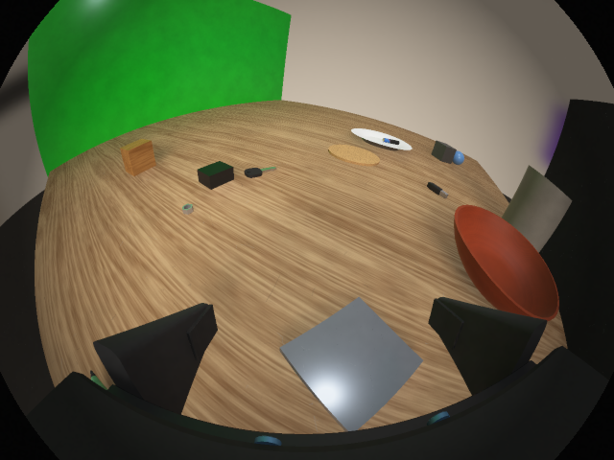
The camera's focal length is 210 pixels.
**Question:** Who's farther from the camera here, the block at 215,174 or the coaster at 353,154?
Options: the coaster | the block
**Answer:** the coaster

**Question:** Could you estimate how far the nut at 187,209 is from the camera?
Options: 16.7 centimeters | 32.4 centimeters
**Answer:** 16.7 centimeters

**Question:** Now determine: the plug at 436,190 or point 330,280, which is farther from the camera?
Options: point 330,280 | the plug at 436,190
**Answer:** the plug at 436,190

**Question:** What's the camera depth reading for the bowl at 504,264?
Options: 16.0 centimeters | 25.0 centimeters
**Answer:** 16.0 centimeters

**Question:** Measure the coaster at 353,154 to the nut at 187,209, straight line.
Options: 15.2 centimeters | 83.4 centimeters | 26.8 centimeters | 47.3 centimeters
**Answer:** 26.8 centimeters

